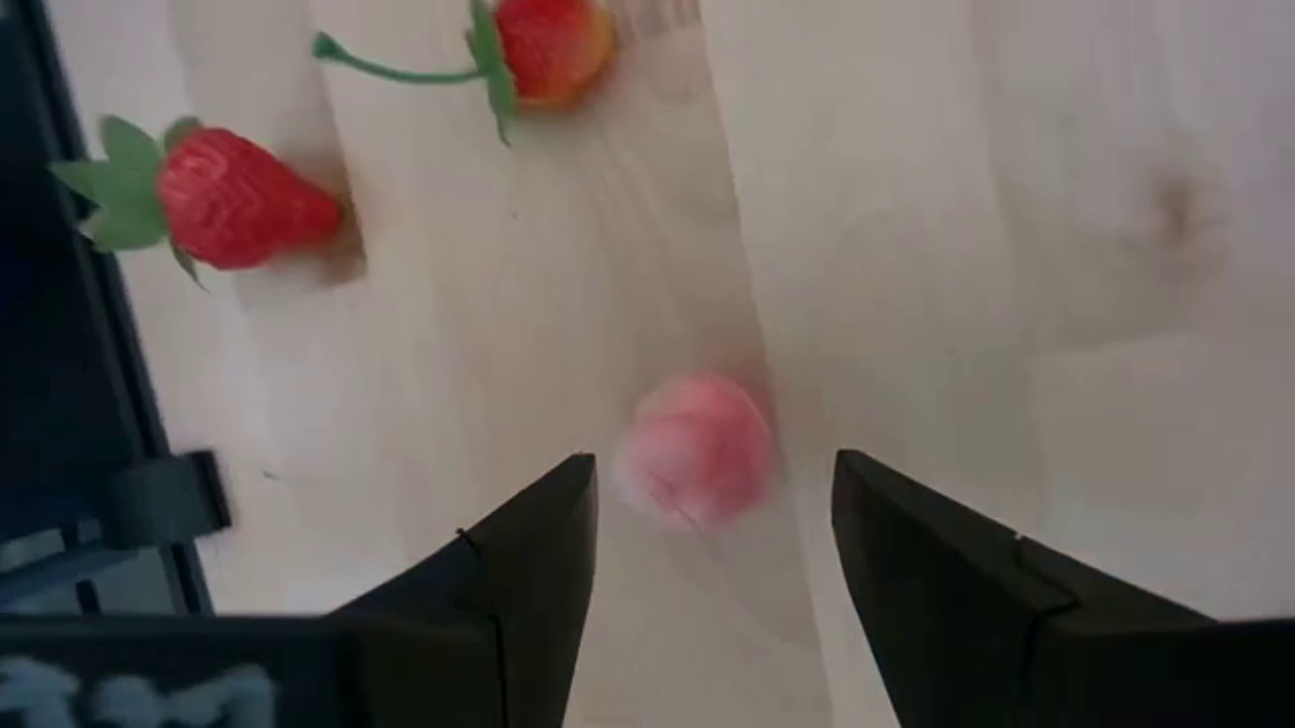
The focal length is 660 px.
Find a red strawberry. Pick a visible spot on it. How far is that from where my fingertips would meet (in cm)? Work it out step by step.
Where the fingertips would meet: pixel (714, 479), depth: about 10.9 cm
Red strawberry: pixel (245, 209), depth: about 14.7 cm
Forward = object depth - fingertip depth = 14.7 - 10.9 = 3.8 cm
Right of the fingertips: about -10.3 cm
Down from the fingertips: about -5.5 cm
Total distance = sqrt(forward^2 + right^2 + down^2) = sqrt(3.8^2 + (-10.3)^2 + (-5.5)^2) = 12.3 cm
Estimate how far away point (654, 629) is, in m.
0.15
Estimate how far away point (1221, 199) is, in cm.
10.6
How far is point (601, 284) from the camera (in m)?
0.14
